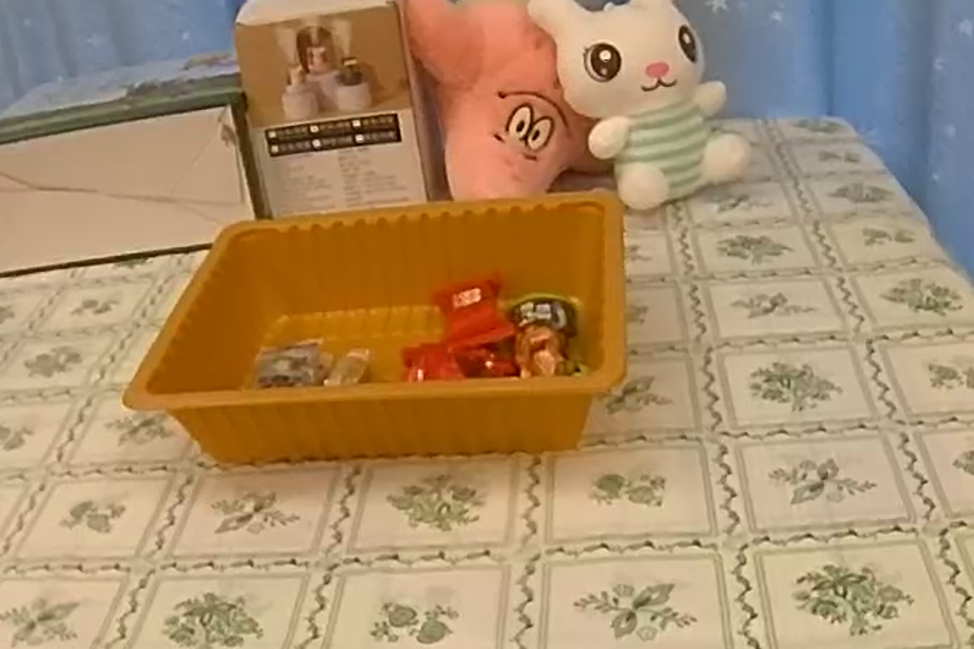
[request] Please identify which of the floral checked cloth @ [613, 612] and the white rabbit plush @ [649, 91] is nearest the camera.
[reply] The floral checked cloth.
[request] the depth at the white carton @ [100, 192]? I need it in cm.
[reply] 85.5 cm.
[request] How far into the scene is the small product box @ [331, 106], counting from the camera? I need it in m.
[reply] 0.822 m.
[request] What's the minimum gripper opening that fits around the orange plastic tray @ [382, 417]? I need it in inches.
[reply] 10.8 in.
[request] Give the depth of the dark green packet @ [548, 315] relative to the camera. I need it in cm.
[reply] 66.9 cm.
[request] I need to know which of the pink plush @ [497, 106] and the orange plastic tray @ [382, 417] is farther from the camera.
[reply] The pink plush.
